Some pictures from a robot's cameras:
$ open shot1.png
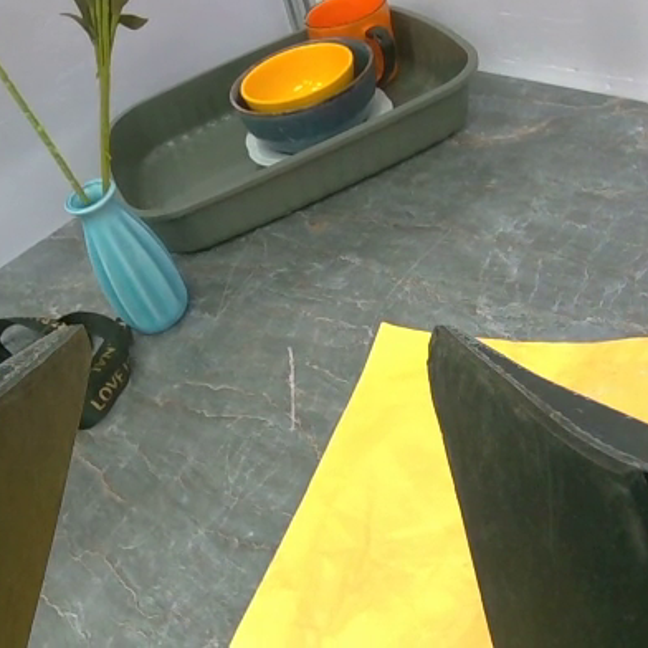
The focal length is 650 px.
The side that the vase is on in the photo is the left.
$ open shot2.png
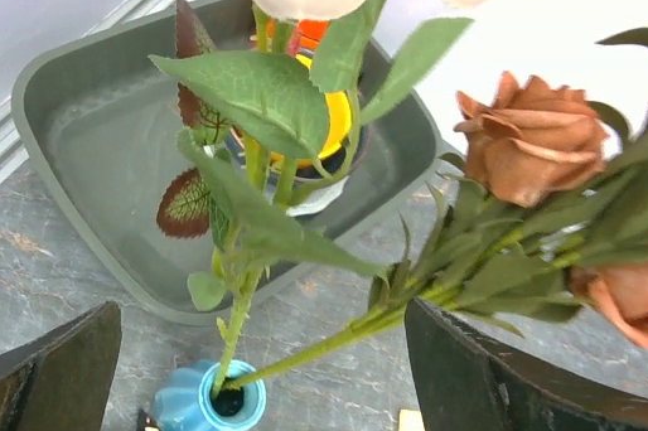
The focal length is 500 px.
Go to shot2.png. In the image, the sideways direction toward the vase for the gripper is left.
